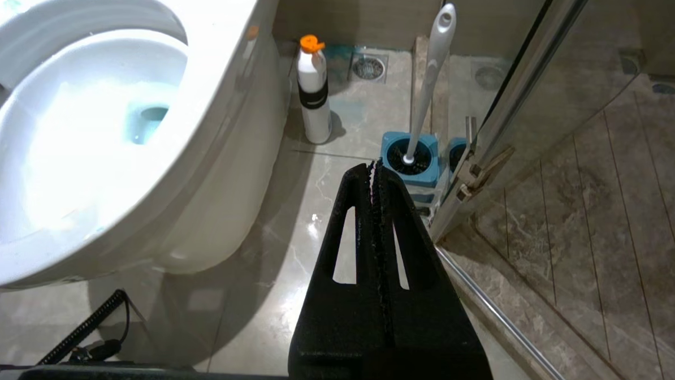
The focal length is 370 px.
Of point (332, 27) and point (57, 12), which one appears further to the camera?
point (332, 27)

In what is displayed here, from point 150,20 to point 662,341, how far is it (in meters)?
1.000

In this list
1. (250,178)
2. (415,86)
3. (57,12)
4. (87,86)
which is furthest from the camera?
(415,86)

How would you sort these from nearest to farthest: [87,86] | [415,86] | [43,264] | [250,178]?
1. [43,264]
2. [87,86]
3. [250,178]
4. [415,86]

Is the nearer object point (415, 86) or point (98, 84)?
point (98, 84)

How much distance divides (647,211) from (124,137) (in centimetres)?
103.0

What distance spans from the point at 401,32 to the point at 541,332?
29.85 inches

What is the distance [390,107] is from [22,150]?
2.374 ft

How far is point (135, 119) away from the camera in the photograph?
0.626m

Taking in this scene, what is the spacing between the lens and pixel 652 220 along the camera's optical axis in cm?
75.4

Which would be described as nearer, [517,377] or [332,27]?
[517,377]

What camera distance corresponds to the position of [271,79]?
783 millimetres

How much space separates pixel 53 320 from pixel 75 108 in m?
0.438

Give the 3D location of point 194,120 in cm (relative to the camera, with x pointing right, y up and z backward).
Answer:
(-15.7, 7.6, -40.0)

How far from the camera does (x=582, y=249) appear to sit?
72.3 centimetres

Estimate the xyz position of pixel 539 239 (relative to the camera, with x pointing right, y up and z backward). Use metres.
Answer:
(0.406, -0.100, -0.731)

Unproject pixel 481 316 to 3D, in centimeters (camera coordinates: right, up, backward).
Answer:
(26.4, -23.1, -66.2)

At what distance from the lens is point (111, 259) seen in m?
0.398

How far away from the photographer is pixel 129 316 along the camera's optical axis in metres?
0.699

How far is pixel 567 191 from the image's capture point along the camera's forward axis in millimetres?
785

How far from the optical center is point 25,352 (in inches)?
26.99

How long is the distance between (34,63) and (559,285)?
951 mm

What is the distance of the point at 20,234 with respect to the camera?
1.427ft
